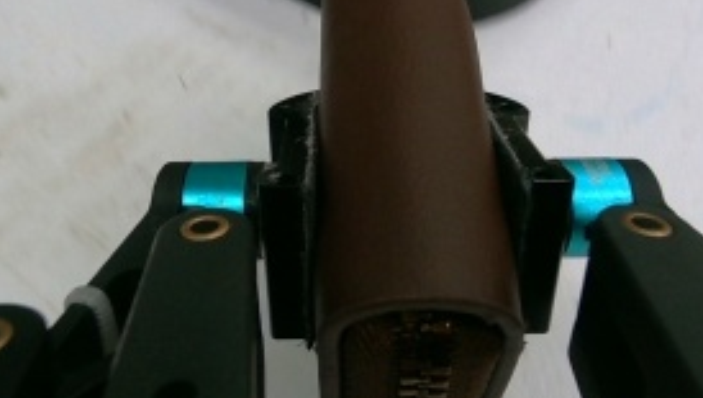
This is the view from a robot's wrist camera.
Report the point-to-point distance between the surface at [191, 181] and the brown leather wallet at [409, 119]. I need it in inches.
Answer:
Measured point to point, the surface at [191, 181] and the brown leather wallet at [409, 119] are 1.5 inches apart.
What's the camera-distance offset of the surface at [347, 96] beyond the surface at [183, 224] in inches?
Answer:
How much farther the surface at [347, 96] is than the surface at [183, 224] from the camera: 0.9 inches.
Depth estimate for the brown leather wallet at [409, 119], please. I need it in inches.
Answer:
In camera coordinates, the brown leather wallet at [409, 119] has a depth of 3.7 inches.
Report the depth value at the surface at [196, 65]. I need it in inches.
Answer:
Relative to the camera, the surface at [196, 65] sits at a depth of 8.7 inches.
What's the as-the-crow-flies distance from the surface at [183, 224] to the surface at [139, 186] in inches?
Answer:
The distance separating the surface at [183, 224] and the surface at [139, 186] is roughly 5.0 inches.
